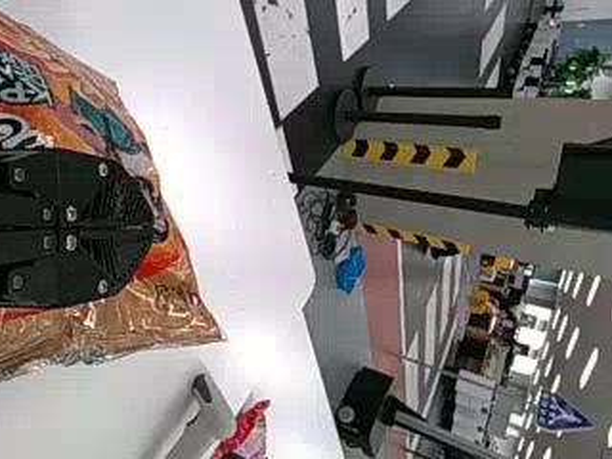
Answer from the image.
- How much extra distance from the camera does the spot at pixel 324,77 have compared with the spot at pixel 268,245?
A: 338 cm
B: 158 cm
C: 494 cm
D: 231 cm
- B
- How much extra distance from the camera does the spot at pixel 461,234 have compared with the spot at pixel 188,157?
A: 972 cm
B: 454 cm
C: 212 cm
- C
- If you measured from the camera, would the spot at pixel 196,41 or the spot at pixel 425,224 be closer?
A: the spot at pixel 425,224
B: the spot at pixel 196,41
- B
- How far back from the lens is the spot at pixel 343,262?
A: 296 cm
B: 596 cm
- A
